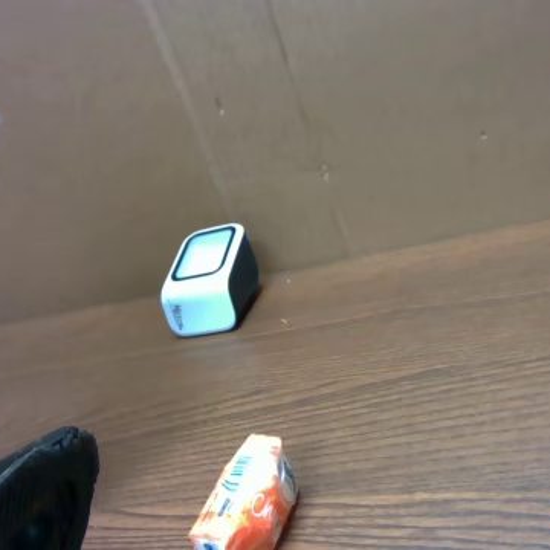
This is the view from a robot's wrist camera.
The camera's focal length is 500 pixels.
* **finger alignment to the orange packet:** Left 5.5 cm, down 16.2 cm.
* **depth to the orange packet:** 28.1 cm.
